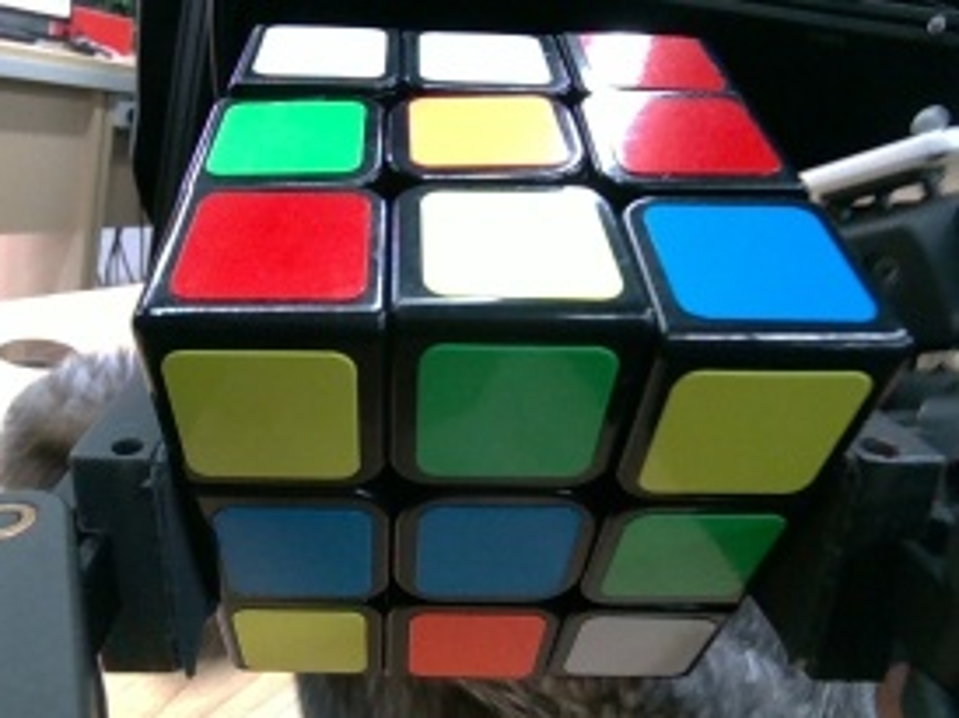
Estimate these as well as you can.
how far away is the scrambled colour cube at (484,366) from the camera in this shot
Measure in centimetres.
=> 6.5 cm.
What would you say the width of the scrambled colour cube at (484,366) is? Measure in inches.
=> 2.5 in.
